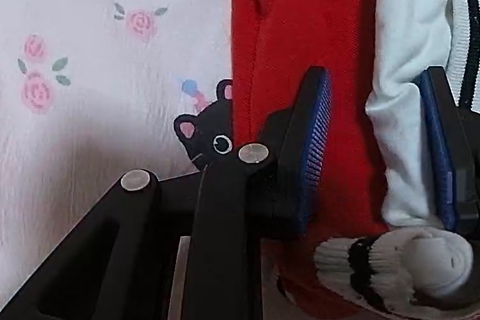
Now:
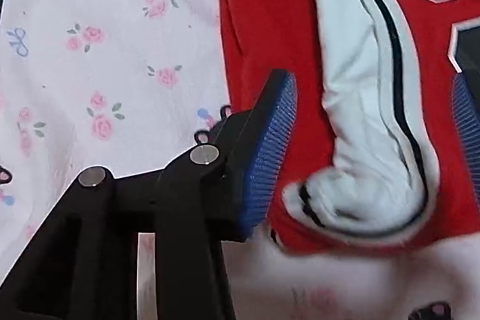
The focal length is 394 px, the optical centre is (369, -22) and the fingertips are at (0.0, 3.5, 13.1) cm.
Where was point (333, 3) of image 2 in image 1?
out of view
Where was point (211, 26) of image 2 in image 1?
out of view
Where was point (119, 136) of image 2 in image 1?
[60, 109]
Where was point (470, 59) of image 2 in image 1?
out of view
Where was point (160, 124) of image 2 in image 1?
[123, 98]
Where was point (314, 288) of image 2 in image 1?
out of view
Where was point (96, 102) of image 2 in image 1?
[31, 52]
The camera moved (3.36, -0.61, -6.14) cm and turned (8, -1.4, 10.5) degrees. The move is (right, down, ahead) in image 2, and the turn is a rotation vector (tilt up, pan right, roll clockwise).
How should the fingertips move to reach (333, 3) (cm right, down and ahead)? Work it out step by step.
In image 1: out of view, so can't triangulate
Depth by eye ~ 19.0 cm
Right of the camera = (x - centre x) * depth / focal length = (333 - 369) * 19.0 / 394 = -1.7 cm
Down from the camera = (y - centre y) * depth / focal length = (3 - (-22)) * 19.0 / 394 = 1.2 cm
From the fingertips = (right, down, depth) - fingertips = (-1.7, 1.2, 19.0) - (0.0, 3.5, 13.1) = (-1.7, -2.3, 5.9) cm
Would closing now pinch that exact spot? no
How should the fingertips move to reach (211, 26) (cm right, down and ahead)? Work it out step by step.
In image 1: out of view, so can't triangulate
Depth by eye ~ 19.6 cm
Right of the camera ~ -8.4 cm
Down from the camera ~ 2.5 cm
From the fingertips = (right, down, depth) - fingertips = (-8.4, 2.5, 19.6) - (0.0, 3.5, 13.1) = (-8.4, -1.0, 6.5) cm
Would closing now pinch that exact spot? no
